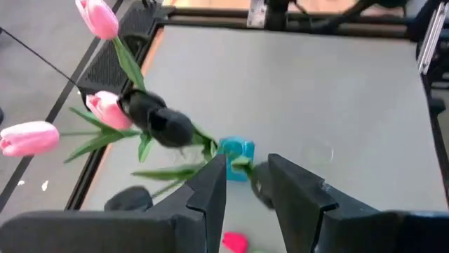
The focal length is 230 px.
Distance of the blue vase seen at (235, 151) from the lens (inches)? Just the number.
14.9
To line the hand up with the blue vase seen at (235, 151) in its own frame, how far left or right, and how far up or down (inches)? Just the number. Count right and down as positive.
[0.2, 4.3]
